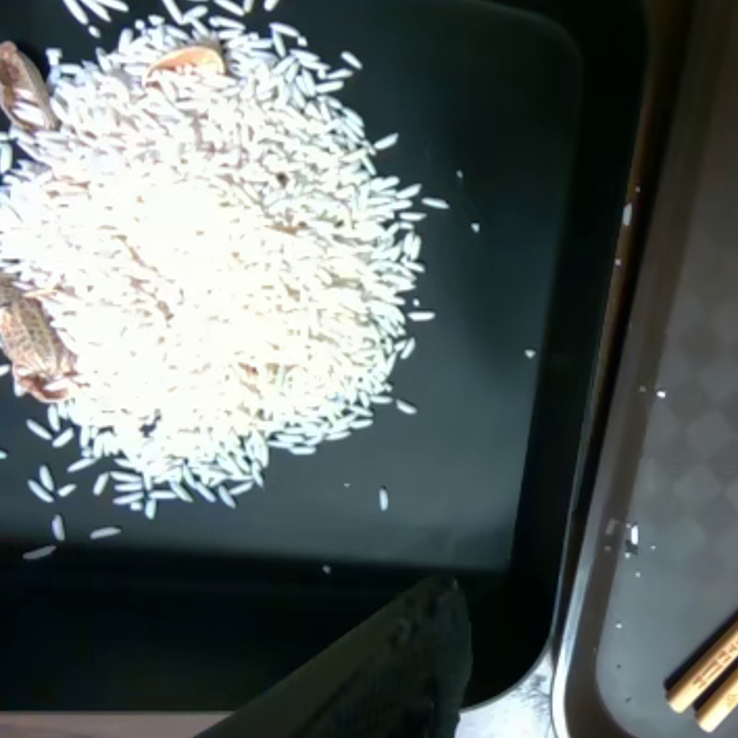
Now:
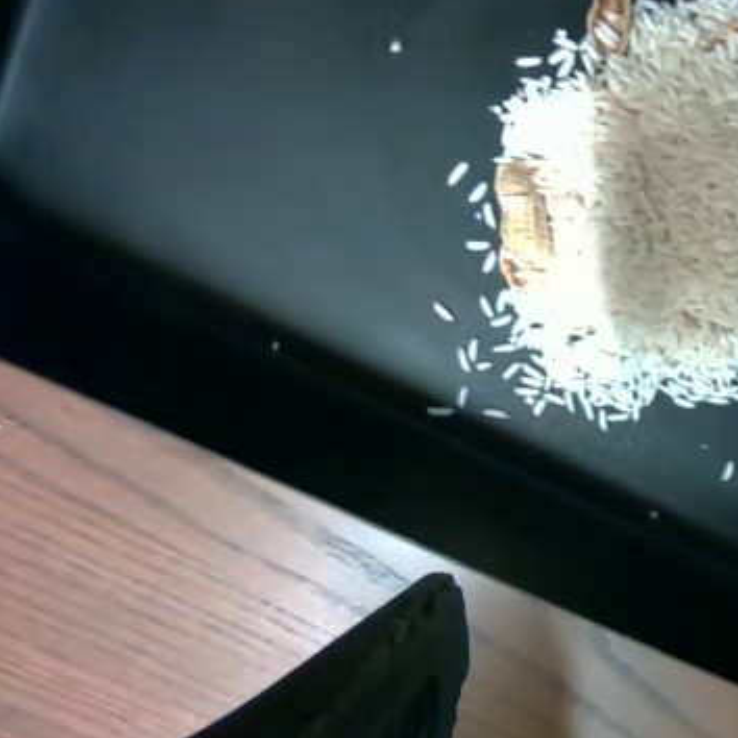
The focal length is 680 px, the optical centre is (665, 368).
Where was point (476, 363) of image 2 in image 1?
[56, 490]
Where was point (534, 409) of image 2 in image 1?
[146, 513]
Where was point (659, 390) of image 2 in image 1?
[271, 447]
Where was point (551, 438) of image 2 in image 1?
[179, 535]
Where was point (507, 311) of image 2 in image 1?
[65, 426]
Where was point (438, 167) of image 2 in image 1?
out of view
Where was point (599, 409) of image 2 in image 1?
[217, 488]
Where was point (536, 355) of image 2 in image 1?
[120, 458]
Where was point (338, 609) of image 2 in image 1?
out of view
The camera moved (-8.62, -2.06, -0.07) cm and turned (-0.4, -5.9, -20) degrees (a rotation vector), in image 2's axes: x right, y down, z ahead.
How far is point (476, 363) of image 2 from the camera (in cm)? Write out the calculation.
Same point in image 1: (56, 490)
Lens distortion: too large to triangulate
Depth by eye ≈ 18.7 cm
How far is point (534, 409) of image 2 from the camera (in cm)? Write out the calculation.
Same point in image 1: (146, 513)
Lens distortion: too large to triangulate
Depth by eye ≈ 19.1 cm
